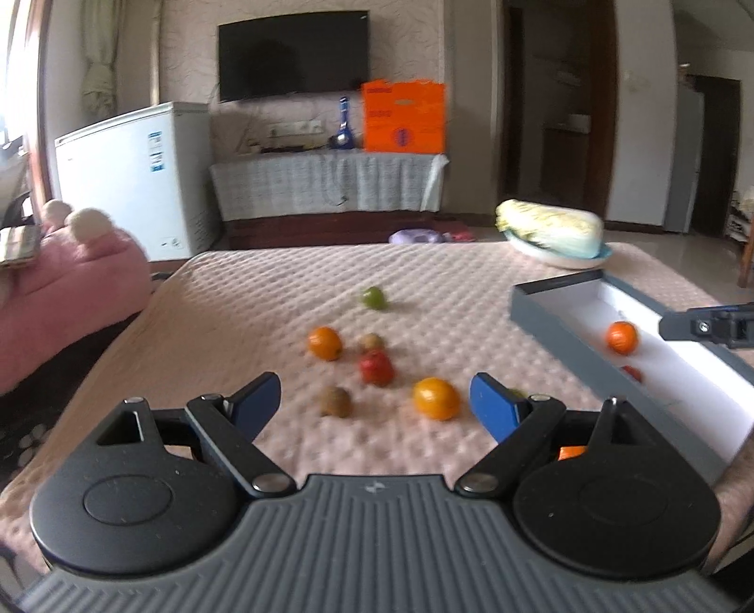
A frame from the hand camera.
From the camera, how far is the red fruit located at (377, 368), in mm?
~291 mm
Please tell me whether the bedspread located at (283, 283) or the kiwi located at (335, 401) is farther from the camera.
the bedspread
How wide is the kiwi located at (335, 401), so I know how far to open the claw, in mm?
~26 mm
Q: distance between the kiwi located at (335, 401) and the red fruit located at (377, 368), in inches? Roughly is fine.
~2 in
